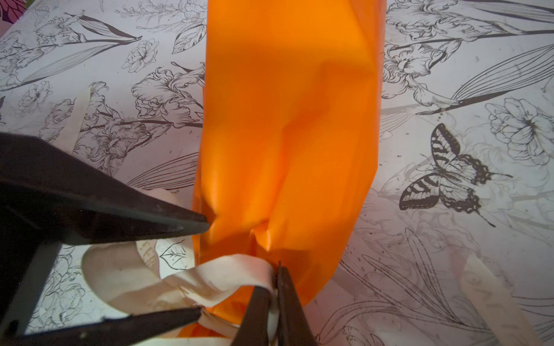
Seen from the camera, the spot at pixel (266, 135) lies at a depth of 10.5 cm.
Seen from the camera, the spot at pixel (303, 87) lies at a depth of 10.4 cm.
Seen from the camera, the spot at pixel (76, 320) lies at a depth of 17.2 cm.
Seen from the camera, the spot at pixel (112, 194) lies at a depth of 8.1 cm.
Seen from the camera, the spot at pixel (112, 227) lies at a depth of 10.4 cm.
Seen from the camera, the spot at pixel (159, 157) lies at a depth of 22.2 cm.
